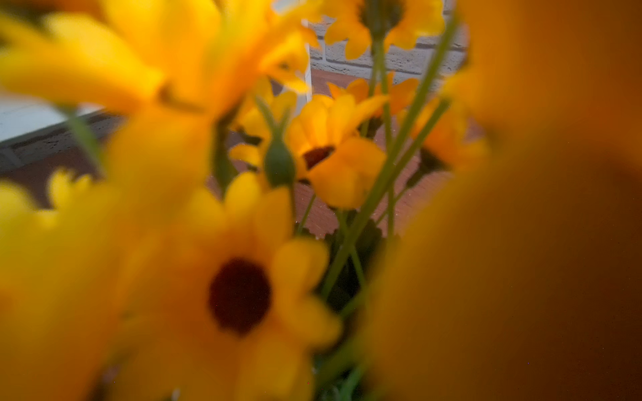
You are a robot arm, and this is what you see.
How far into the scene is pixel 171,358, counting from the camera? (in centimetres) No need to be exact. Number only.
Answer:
7
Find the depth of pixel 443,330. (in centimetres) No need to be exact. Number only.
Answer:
6
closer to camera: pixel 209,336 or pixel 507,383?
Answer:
pixel 507,383
